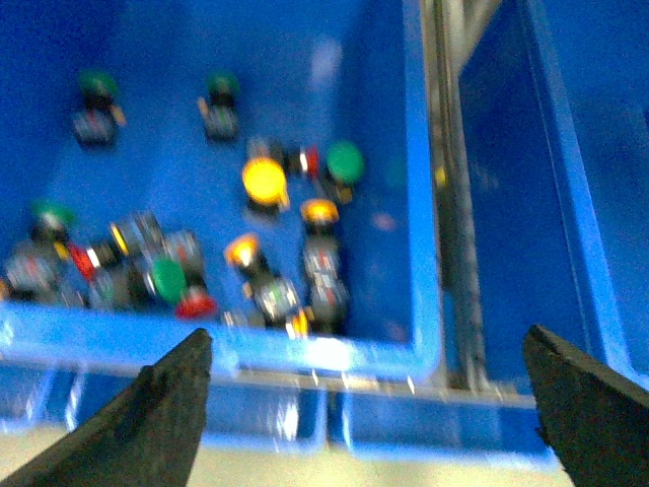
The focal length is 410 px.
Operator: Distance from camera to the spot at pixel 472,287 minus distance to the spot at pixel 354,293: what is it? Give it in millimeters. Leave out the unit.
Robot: 85
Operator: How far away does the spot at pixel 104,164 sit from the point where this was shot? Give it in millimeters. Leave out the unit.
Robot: 424
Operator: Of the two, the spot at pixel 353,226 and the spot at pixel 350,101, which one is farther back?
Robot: spot at pixel 350,101
